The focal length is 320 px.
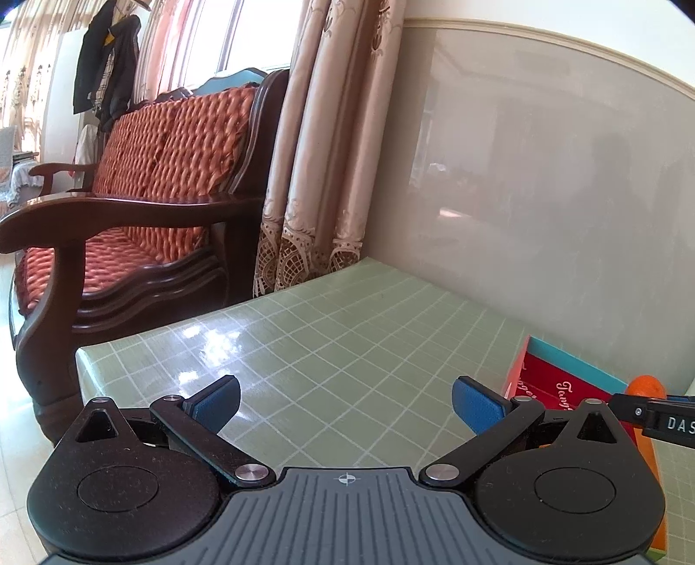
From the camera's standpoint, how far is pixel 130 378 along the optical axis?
226 mm

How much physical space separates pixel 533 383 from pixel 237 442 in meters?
0.33

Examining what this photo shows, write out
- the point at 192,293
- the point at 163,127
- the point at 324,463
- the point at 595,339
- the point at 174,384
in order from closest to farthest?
the point at 324,463 → the point at 174,384 → the point at 595,339 → the point at 192,293 → the point at 163,127

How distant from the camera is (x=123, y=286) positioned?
21.39 inches

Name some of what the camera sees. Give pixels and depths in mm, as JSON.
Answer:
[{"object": "wooden armchair", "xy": [143, 187], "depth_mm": 912}, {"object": "bare green gridded desk", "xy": [348, 339], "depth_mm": 361}]

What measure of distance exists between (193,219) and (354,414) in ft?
1.60

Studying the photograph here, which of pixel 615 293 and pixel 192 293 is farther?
pixel 192 293

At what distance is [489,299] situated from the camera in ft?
1.86

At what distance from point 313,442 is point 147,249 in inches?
36.33

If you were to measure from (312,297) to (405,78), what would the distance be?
0.50 m

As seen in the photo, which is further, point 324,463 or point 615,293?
point 615,293

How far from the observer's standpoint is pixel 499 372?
35.4cm

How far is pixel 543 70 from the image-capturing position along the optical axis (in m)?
0.39

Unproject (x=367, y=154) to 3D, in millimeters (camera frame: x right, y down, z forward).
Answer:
(39, -277, 573)

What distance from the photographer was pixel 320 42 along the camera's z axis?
461 mm

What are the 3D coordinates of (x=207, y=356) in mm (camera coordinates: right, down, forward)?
(-130, 52, 280)

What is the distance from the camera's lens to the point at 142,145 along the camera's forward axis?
0.98 m

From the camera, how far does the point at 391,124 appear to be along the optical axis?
597 millimetres
